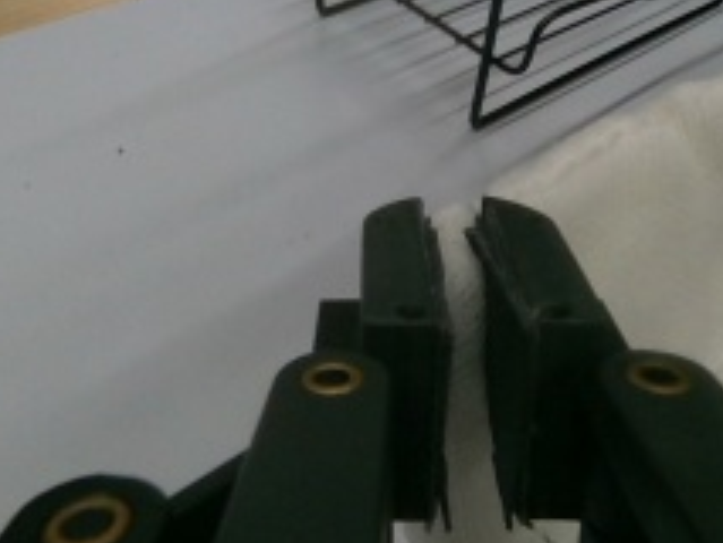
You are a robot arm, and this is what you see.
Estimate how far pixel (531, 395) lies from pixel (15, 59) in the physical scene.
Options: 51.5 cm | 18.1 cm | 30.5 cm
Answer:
30.5 cm
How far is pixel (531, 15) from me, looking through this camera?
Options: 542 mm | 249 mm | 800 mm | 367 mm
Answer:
367 mm
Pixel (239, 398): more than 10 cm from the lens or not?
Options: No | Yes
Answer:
Yes
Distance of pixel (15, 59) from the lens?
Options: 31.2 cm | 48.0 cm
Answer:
31.2 cm
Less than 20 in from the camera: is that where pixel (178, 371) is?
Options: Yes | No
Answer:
Yes
